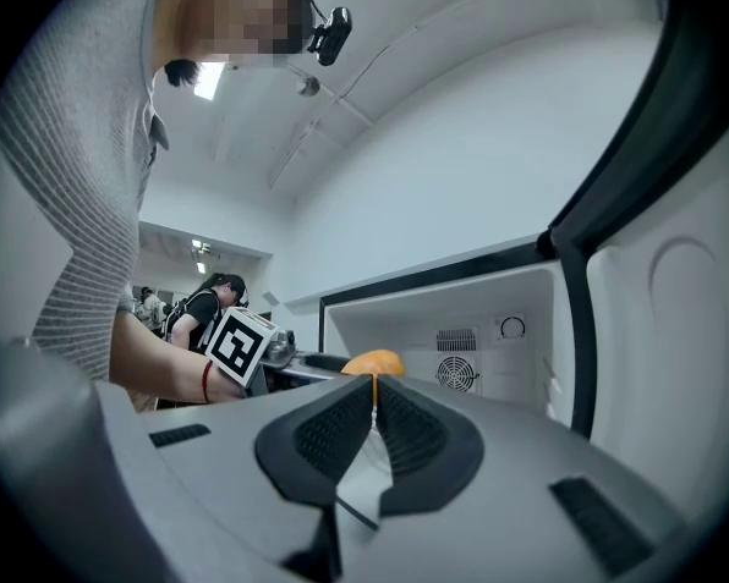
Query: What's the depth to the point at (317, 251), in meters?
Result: 1.787 meters.
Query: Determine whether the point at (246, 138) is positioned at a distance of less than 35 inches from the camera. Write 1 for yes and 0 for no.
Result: 0
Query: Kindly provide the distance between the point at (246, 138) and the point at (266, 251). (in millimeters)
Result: 1539 millimeters.
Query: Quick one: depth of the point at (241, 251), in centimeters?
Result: 213.1 centimeters.
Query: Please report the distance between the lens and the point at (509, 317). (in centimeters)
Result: 30.5 centimeters.
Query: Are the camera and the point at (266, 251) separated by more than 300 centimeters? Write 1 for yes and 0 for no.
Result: 0
